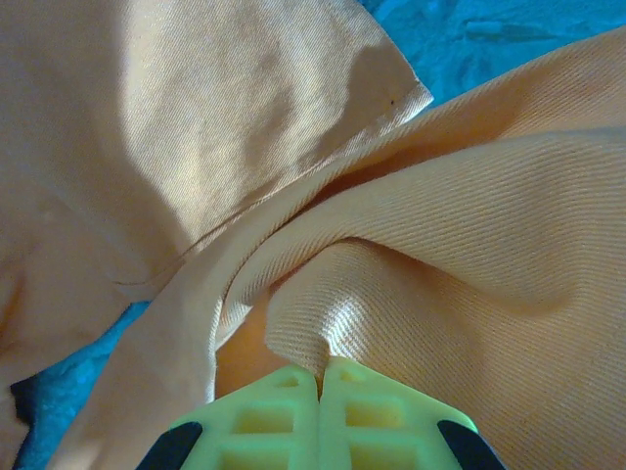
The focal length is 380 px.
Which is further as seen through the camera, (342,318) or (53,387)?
(53,387)

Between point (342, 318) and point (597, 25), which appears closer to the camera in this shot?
point (342, 318)

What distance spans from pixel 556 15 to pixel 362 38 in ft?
0.359

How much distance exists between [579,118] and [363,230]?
0.100m

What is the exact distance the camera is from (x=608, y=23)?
20.4cm

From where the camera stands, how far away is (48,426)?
32.4cm

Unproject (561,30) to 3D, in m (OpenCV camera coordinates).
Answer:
(0.138, -0.114, 0.211)

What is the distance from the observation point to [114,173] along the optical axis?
0.246m

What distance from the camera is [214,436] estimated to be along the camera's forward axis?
60 millimetres

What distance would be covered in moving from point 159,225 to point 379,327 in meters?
0.199

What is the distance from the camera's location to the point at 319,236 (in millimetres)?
113

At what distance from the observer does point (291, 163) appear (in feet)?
0.851

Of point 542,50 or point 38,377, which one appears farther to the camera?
point 38,377

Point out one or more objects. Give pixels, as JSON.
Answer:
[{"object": "trousers", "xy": [440, 246]}]

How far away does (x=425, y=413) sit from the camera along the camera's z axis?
0.213 feet

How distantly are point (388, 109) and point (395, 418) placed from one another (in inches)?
8.19

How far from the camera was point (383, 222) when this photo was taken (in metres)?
0.112

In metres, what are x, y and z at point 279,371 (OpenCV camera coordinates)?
(-0.008, 0.030, 0.083)
